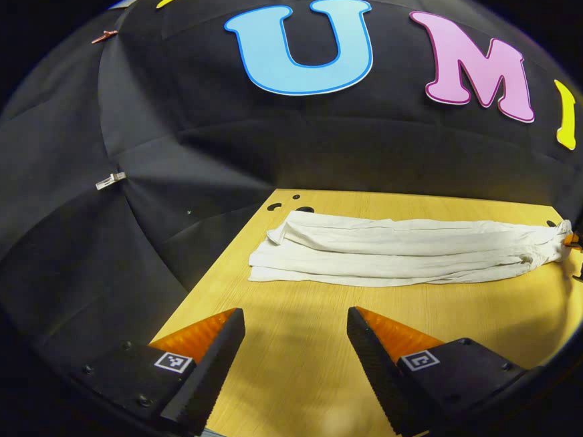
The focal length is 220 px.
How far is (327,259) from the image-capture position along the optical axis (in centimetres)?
42.7

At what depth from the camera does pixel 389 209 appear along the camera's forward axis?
550mm

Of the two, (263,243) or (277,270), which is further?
(263,243)

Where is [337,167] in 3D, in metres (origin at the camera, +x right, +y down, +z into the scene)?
(0.132, -0.165, 0.580)

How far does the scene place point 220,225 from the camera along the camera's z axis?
0.775m

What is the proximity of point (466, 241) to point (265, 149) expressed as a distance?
0.598 m

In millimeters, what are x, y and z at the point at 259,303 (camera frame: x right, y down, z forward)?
(-59, 173, 356)

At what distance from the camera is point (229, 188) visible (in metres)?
0.717

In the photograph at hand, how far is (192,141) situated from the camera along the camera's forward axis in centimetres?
58.5

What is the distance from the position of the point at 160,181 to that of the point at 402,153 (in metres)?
0.740

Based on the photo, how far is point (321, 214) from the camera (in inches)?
22.72

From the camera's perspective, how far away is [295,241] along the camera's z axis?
0.489 metres

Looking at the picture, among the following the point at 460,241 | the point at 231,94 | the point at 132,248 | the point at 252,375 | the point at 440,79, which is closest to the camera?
the point at 252,375

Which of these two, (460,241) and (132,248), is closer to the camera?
(460,241)

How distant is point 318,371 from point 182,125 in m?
0.748

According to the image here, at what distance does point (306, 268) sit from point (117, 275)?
662 millimetres

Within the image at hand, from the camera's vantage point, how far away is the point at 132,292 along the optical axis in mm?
579
